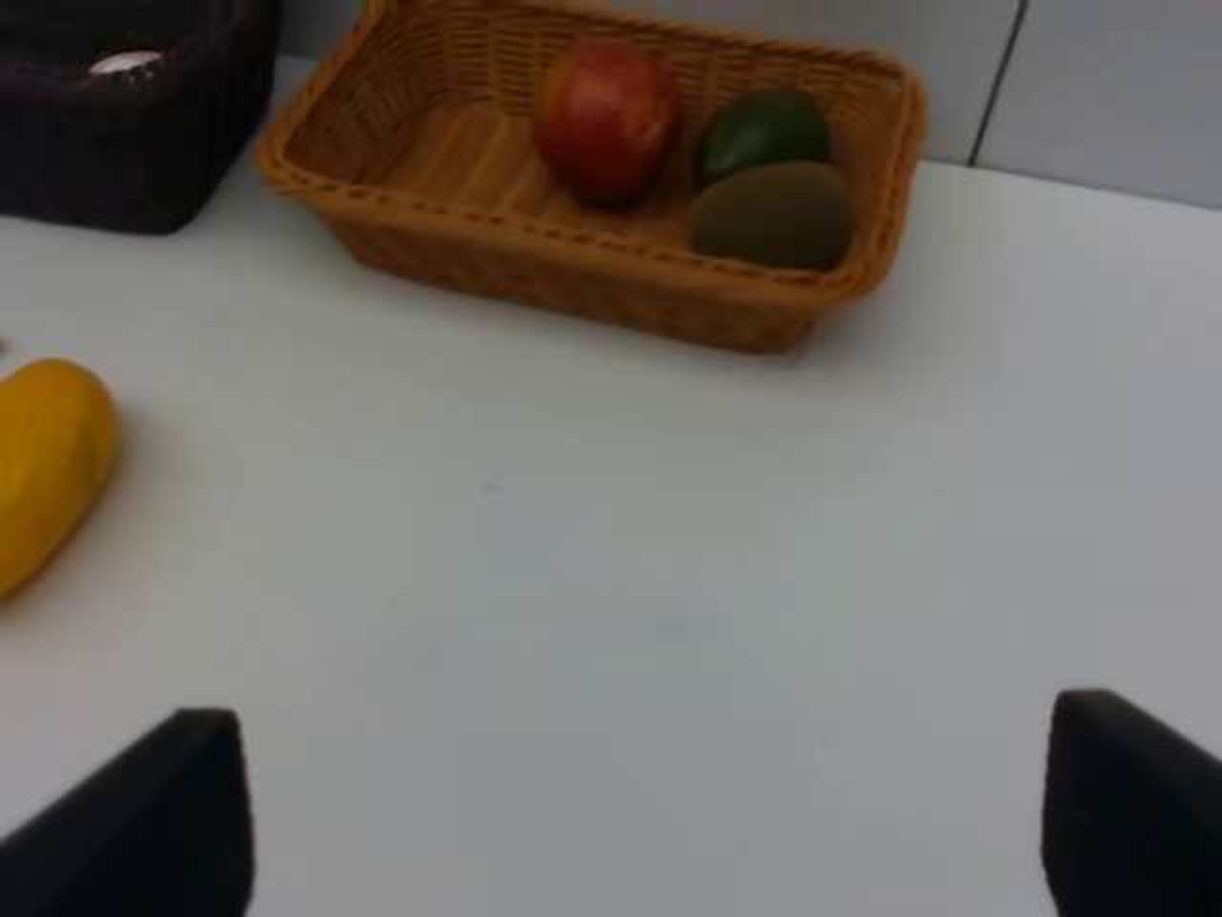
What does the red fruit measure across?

~6.6 cm

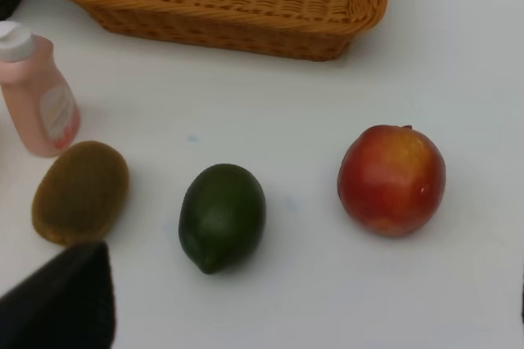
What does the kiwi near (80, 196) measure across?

~5.6 cm

